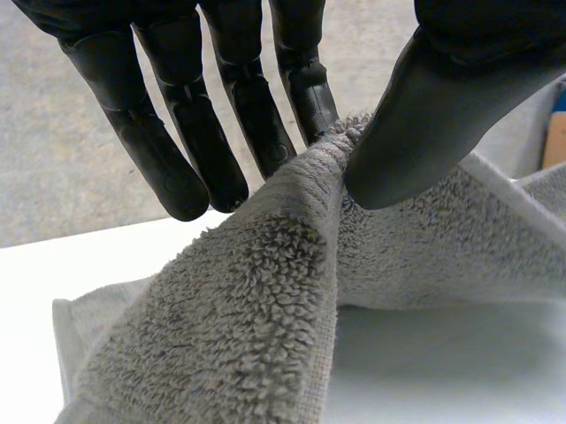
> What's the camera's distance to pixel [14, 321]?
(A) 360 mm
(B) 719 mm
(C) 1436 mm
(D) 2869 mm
A
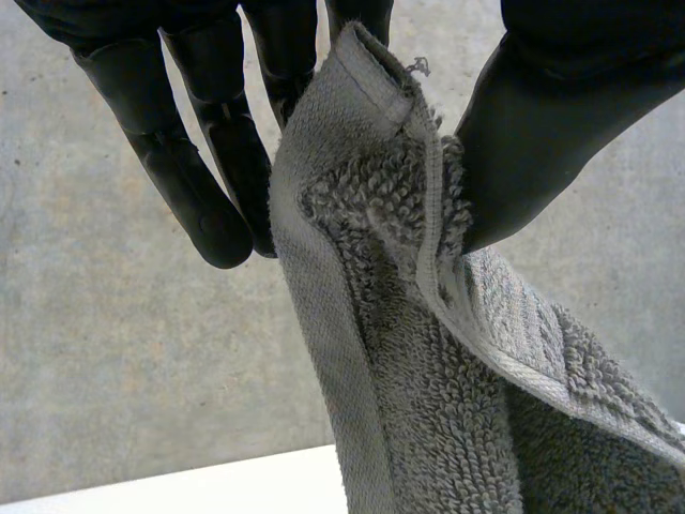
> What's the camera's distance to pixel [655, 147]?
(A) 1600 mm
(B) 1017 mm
B
